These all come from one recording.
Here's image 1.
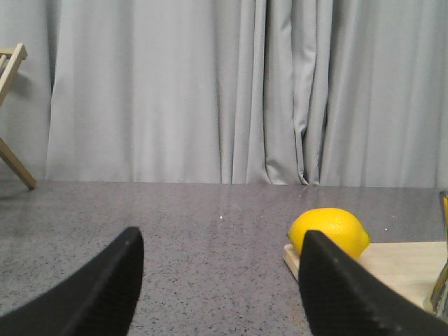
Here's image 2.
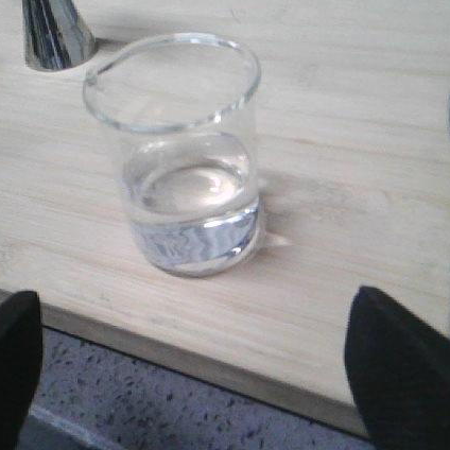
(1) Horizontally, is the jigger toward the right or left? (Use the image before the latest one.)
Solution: Right
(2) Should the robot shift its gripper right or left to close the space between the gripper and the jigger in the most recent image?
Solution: Left
